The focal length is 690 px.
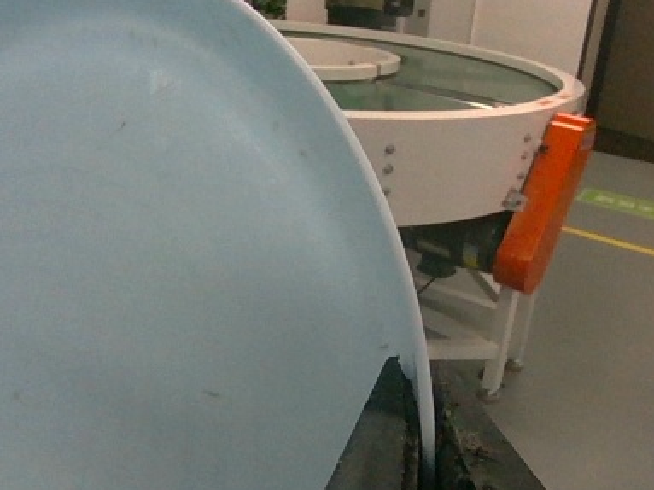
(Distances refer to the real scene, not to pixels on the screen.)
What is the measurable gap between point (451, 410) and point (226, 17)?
7.5cm

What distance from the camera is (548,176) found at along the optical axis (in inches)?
56.39

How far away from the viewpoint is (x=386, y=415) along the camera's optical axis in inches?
3.28

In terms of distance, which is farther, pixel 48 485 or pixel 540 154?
pixel 540 154

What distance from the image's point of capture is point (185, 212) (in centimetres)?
12.8

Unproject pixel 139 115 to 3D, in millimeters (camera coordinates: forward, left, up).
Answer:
(135, 37, 25)

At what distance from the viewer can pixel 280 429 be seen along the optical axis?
0.11m

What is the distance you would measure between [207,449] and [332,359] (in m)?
0.03

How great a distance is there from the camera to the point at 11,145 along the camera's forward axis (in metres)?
0.15

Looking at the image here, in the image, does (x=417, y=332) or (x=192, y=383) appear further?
(x=192, y=383)

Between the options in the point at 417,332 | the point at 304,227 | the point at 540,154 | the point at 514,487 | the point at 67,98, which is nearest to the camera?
the point at 514,487

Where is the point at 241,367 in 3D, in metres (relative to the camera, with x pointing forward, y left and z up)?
(0.119, 0.015, -0.021)

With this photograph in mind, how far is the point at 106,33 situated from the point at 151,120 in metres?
0.02

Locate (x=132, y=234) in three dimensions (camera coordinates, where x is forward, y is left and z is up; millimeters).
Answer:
(133, 37, 2)

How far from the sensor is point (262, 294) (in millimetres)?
120

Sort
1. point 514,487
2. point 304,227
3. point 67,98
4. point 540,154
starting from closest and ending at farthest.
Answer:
point 514,487
point 304,227
point 67,98
point 540,154

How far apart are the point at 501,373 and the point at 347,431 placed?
5.633 ft

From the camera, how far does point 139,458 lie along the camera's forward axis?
12.4 centimetres

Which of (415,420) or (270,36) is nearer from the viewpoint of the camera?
(415,420)

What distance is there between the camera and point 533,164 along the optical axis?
1.45m

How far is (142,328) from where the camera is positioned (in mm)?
130

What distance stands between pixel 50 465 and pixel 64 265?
3.8cm

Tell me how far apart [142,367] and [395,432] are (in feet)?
0.21
